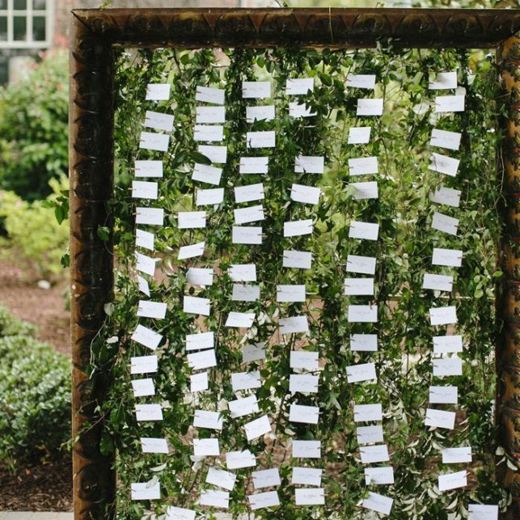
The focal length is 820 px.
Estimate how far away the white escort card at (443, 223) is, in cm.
310.5
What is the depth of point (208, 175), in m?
3.100
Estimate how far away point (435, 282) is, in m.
3.111
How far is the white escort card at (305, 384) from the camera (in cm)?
313.9
